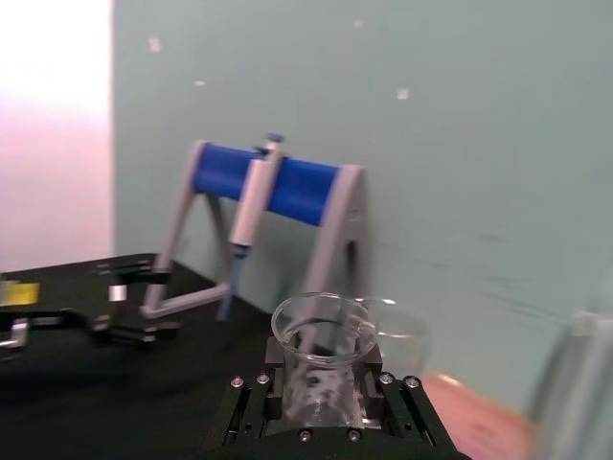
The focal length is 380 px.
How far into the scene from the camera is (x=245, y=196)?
0.45 m

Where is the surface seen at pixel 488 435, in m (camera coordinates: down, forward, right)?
(0.192, 0.348, 0.172)

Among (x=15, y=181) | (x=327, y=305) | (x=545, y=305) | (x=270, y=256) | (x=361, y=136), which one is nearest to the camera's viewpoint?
(x=327, y=305)

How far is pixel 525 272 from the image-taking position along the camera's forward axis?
0.38 metres

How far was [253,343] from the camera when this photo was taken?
54.2 cm

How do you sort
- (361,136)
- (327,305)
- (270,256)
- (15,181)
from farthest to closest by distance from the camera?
(15,181) > (270,256) > (361,136) > (327,305)

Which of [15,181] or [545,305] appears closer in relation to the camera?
[545,305]

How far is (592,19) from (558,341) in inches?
11.50

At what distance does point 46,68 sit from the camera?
0.84 m

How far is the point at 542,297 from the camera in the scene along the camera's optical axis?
369 millimetres

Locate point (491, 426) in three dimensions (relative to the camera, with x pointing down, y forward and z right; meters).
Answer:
(0.189, 0.358, 0.180)

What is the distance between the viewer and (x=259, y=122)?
0.61 m

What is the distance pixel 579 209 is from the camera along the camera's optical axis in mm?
341

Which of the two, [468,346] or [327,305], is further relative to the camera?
[468,346]

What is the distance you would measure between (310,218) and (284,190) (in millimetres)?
53

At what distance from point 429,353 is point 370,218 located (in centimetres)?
18.2

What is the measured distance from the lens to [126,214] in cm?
98.0

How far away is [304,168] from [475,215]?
0.20m

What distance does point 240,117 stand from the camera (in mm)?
642

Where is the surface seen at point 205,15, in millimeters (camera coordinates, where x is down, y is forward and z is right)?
(-388, 677, -178)

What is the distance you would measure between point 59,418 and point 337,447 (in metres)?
0.39

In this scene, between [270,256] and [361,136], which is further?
[270,256]

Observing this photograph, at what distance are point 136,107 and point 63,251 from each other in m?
0.42
